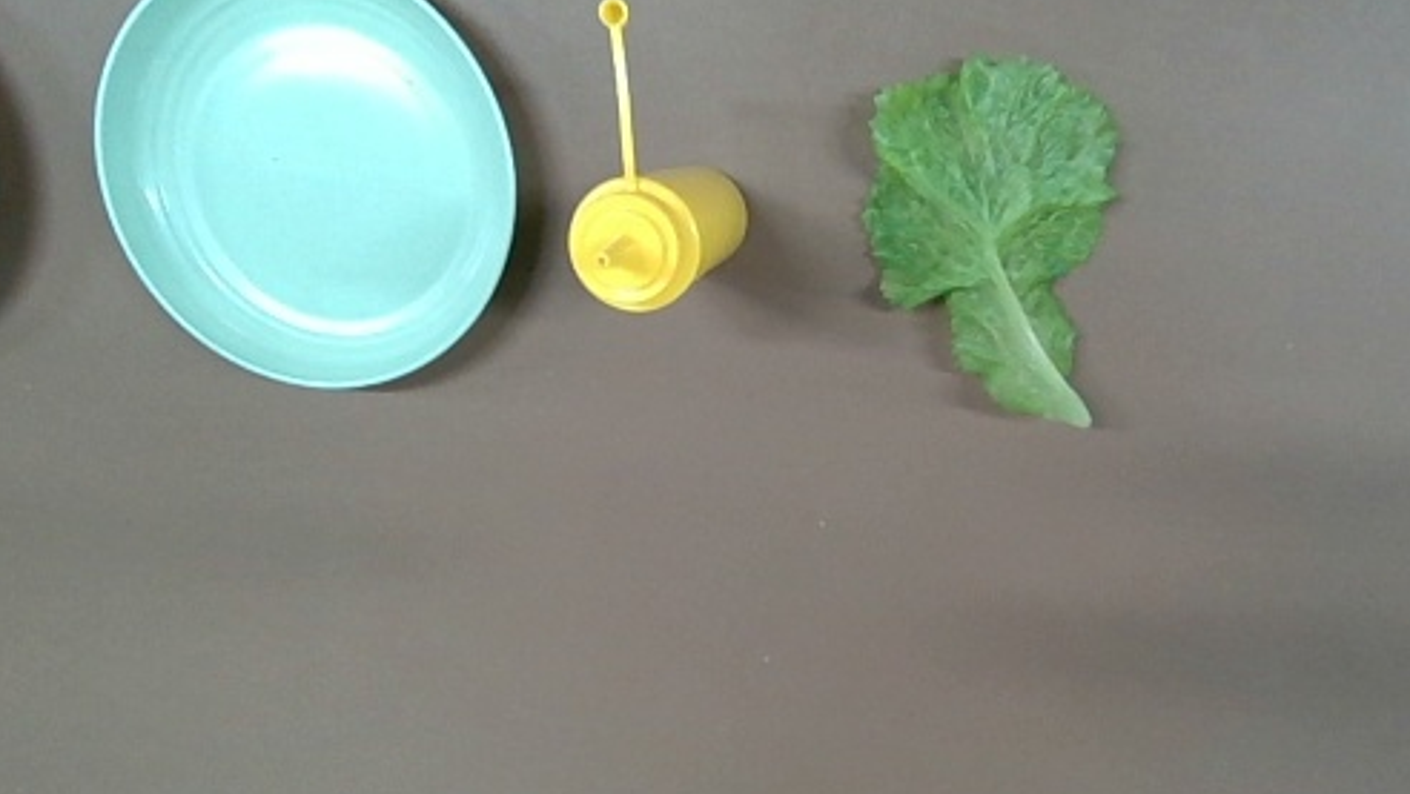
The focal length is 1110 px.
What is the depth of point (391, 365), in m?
0.535
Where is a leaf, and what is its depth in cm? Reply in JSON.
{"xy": [995, 150], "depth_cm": 49.6}
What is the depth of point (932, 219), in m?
0.510
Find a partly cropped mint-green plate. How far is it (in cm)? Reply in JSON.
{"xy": [302, 136], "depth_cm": 52.3}
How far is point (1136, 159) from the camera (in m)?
0.509
